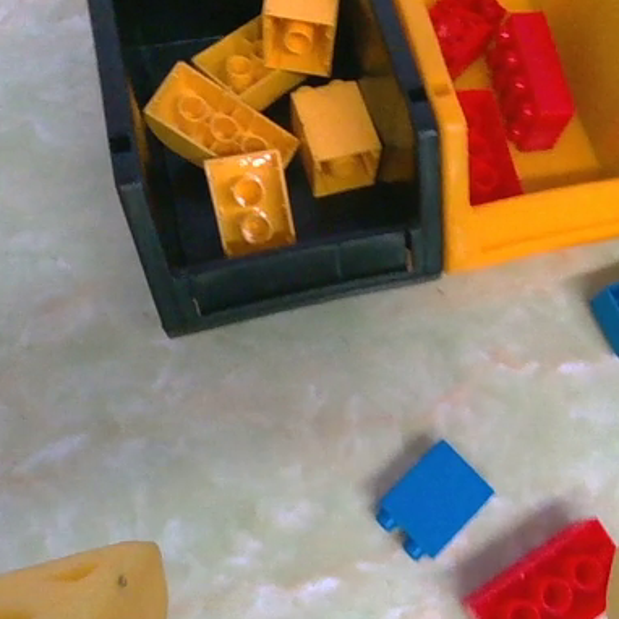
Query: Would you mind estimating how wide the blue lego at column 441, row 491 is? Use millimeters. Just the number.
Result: 38
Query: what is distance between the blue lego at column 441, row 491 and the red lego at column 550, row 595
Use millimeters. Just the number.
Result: 58
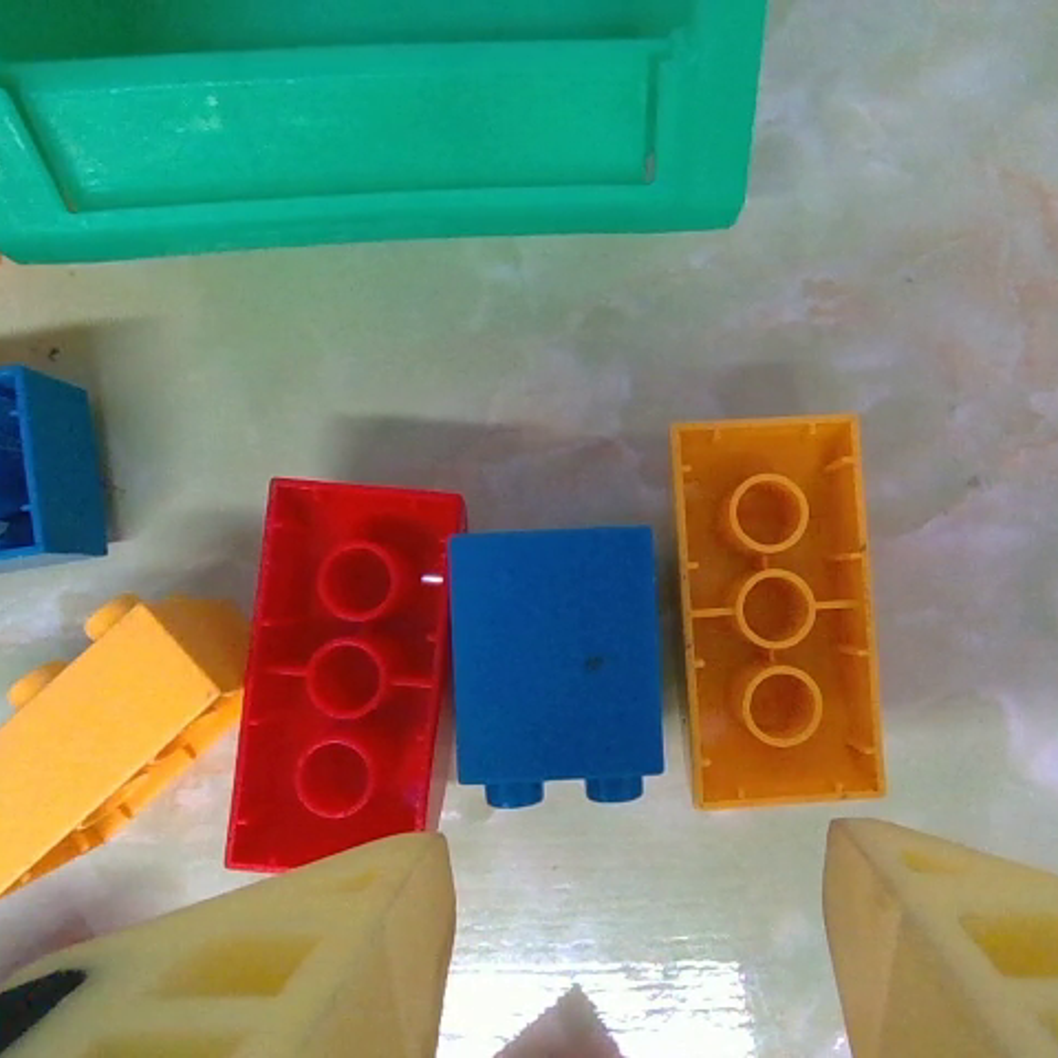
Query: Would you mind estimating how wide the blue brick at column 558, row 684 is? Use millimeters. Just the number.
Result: 32
